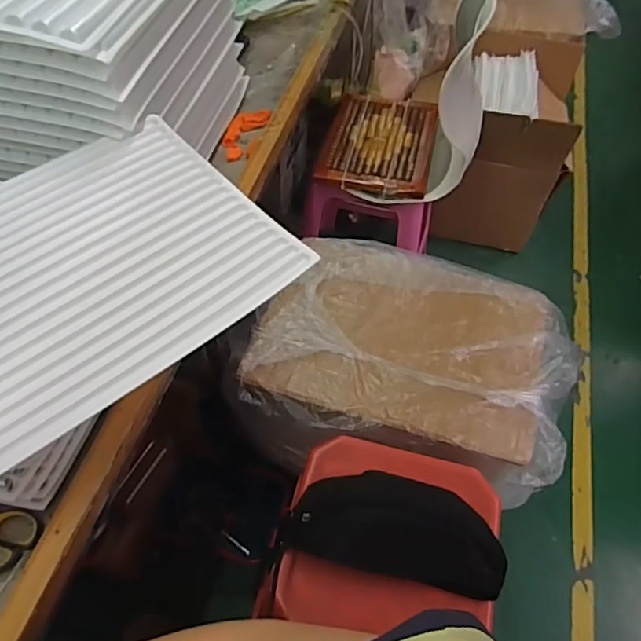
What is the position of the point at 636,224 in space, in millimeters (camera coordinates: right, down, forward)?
(1103, -324, 1944)

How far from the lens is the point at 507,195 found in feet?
5.57

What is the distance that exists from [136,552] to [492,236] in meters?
1.44

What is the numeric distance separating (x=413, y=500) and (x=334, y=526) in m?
0.11

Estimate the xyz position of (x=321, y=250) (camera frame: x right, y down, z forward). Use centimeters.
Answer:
(0.2, -13.1, 106.8)

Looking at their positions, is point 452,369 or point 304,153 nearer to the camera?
point 452,369

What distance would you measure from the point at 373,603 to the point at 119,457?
379 mm

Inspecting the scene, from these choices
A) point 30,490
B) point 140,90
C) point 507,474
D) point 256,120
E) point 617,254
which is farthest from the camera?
point 617,254

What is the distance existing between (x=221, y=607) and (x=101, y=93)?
3.437ft

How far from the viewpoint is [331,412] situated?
866 mm

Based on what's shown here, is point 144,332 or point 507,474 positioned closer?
point 144,332

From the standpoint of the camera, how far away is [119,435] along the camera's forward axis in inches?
22.49

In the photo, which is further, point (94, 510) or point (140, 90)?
point (140, 90)

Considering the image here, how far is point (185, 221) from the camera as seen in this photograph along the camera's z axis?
601mm

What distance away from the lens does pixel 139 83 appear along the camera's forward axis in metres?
0.66

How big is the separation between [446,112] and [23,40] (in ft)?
2.54

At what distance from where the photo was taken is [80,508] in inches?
20.31

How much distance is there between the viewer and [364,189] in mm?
1241

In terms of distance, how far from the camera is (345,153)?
129.4cm

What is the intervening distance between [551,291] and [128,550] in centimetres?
143.0

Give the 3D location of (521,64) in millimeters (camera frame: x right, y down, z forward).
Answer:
(587, -740, 1677)

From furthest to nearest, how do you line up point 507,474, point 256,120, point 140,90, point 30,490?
point 256,120
point 507,474
point 140,90
point 30,490

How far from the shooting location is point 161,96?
0.72 metres
